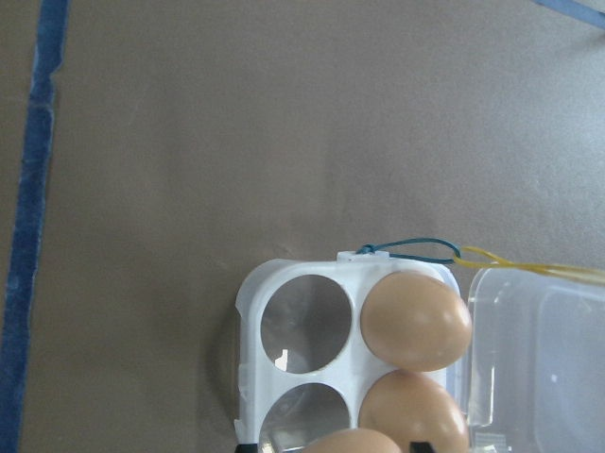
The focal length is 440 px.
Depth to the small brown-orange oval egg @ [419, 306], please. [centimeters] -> 17.9 cm
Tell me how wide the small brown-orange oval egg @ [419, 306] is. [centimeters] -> 4.4 cm
